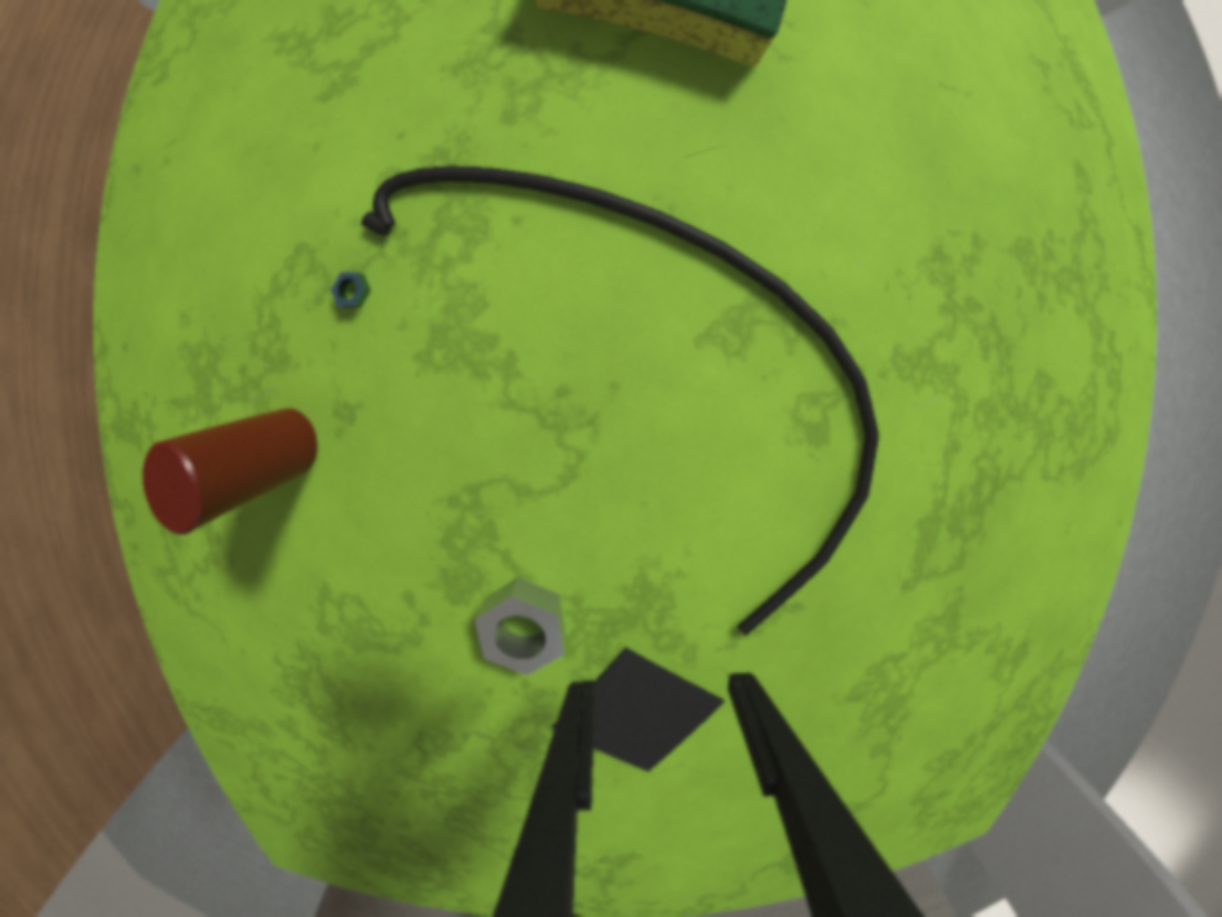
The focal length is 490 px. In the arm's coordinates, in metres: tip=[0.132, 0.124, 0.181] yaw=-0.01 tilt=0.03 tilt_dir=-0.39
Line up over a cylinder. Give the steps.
Cylinder: at (226, 467)
Where the gripper would land: (629, 526)
Error right in the picture ≈ -0.125 m
Error up in the picture ≈ 0.041 m
Picture right, in the arm's axes = (cos(yaw), sin(yaw)) = (cos(-0.01), sin(-0.01)) = (1.000, -0.010)
Picture up, in the arm's axes = (-sin(yaw), cos(yaw)) = (0.010, 1.000)
Move = error right * picture right + error up * picture up = -0.125 * (1.000, -0.010) + 0.041 * (0.010, 1.000) = (-0.125, 0.042) m
Goal = tip + move = (0.132, 0.124) + (-0.125, 0.042) = (0.007, 0.166) m
Distance to move = sqrt((-0.125)^2 + 0.042^2) = 0.132 m
Already lined up (within 0.02 m)? 0.132 >= 0.02, so no
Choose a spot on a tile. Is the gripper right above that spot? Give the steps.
Tile: at (646, 709)
Where the gripper would land: (629, 526)
Error right in the picture ≈ 0.007 m
Error up in the picture ≈ -0.091 m
Picture right, in the arm's axes = (cos(yaw), sin(yaw)) = (cos(-0.01), sin(-0.01)) = (1.000, -0.010)
Picture up, in the arm's axes = (-sin(yaw), cos(yaw)) = (0.010, 1.000)
Move = error right * picture right + error up * picture up = 0.007 * (1.000, -0.010) + (-0.091) * (0.010, 1.000) = (0.006, -0.091) m
Goal = tip + move = (0.132, 0.124) + (0.006, -0.091) = (0.138, 0.033) m
Distance to move = sqrt(0.006^2 + (-0.091)^2) = 0.091 m
Lined up (within 0.02 m)? 0.091 >= 0.02, so no
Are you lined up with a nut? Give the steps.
Nut: at (516, 644)
Where the gripper would land: (629, 526)
Error right in the picture ≈ -0.048 m
Error up in the picture ≈ -0.048 m
Picture right, in the arm's axes = (cos(yaw), sin(yaw)) = (cos(-0.01), sin(-0.01)) = (1.000, -0.010)
Picture up, in the arm's axes = (-sin(yaw), cos(yaw)) = (0.010, 1.000)
Move = error right * picture right + error up * picture up = -0.048 * (1.000, -0.010) + (-0.048) * (0.010, 1.000) = (-0.048, -0.048) m
Goal = tip + move = (0.132, 0.124) + (-0.048, -0.048) = (0.084, 0.076) m
Distance to move = sqrt((-0.048)^2 + (-0.048)^2) = 0.068 m
Lined up (within 0.02 m)? 0.068 >= 0.02, so no
